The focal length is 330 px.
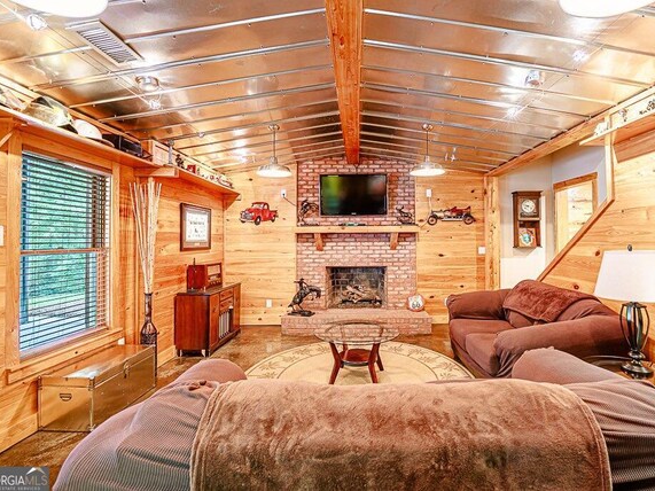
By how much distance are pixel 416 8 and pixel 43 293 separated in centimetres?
319

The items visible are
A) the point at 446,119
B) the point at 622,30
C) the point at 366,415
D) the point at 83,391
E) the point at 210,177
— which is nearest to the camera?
the point at 366,415

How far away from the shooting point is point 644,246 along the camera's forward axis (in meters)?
2.45

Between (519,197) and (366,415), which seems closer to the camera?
(366,415)

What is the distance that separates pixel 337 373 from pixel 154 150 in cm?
279

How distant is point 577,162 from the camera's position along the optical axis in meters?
4.46

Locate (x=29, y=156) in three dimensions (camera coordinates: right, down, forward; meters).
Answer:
(-2.07, -0.62, 2.44)

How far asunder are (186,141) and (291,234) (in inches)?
84.7

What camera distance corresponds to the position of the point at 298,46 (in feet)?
7.52

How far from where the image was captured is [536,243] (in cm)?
500

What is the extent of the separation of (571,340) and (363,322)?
2.13 metres

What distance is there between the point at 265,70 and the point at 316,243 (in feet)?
10.3

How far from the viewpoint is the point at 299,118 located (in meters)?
3.61

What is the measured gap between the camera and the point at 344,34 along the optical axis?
1.88m

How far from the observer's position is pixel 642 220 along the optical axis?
2482mm

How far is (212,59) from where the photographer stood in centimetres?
231

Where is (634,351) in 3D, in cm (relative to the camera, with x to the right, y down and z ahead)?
(184, 63, 192)

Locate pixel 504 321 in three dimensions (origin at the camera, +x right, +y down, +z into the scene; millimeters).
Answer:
(1830, 789, 3379)

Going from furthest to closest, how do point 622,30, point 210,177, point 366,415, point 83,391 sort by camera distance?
point 210,177
point 83,391
point 622,30
point 366,415

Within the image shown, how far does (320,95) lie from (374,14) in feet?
4.01

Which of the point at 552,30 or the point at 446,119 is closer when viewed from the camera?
the point at 552,30

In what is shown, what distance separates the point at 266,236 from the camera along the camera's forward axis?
551 centimetres

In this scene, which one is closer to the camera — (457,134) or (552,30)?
(552,30)
